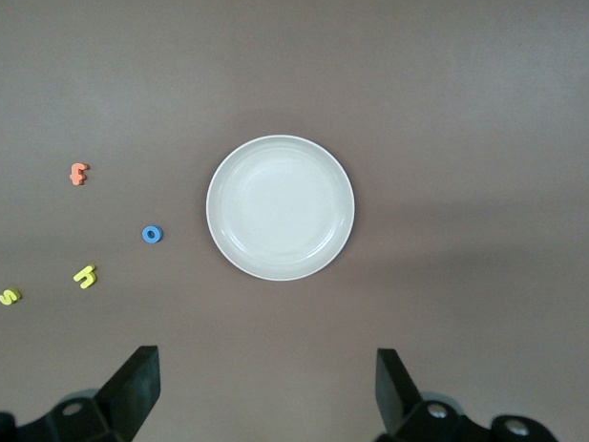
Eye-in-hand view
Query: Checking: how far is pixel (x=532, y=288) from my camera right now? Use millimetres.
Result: 542
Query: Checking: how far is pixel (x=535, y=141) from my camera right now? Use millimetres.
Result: 500
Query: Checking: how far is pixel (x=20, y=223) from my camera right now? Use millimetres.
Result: 521
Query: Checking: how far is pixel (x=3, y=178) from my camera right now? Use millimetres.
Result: 508
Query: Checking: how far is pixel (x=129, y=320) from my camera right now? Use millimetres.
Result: 552
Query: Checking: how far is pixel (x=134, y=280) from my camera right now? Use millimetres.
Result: 539
